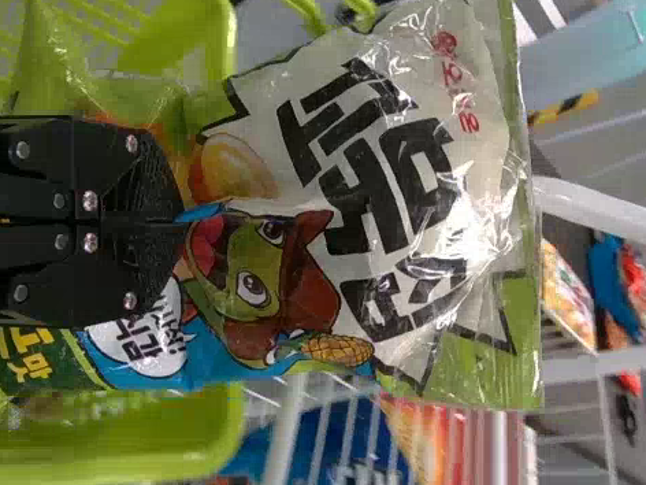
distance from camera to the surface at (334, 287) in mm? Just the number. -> 178
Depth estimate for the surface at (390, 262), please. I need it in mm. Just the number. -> 171
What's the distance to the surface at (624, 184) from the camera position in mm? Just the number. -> 1770
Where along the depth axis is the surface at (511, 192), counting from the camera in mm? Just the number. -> 180
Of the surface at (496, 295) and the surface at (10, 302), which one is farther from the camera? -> surface at (496, 295)
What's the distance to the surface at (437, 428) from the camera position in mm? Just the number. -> 440
